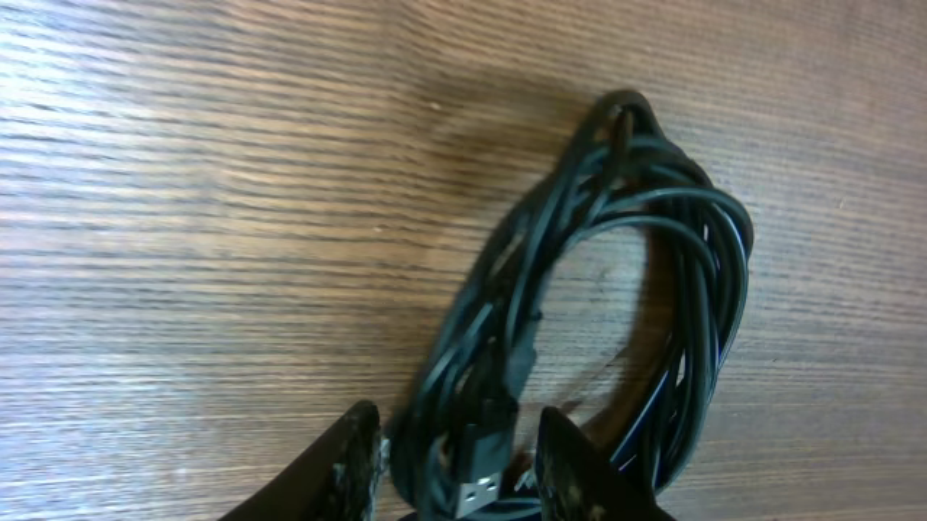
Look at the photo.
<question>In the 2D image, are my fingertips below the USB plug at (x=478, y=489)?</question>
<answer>Nope.</answer>
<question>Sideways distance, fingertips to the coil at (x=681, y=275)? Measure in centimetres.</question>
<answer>Seen from the wrist camera, the coil at (x=681, y=275) is offset from the fingertips by 6.4cm right.</answer>
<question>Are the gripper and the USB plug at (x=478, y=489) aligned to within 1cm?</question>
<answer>nope</answer>
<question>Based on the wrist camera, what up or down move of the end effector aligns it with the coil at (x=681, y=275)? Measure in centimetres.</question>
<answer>According to the wrist camera, the coil at (x=681, y=275) sits relative to the claw's center line at 0.9cm up.</answer>
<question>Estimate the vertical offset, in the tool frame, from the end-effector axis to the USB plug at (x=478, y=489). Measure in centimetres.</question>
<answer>The up/down offset of the USB plug at (x=478, y=489) from the tool axis, in the end effector's frame, is 2.5cm down.</answer>
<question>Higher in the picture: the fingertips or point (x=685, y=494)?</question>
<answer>In the picture, the fingertips appear higher than point (x=685, y=494).</answer>
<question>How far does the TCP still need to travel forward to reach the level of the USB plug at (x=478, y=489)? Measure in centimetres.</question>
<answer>The gripper's remaining advance to be level with the USB plug at (x=478, y=489) is 0.5cm.</answer>
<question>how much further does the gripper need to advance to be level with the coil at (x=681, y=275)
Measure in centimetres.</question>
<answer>Moving straight along its axis, the tool tip reaches the level of the coil at (x=681, y=275) after 5.0cm.</answer>
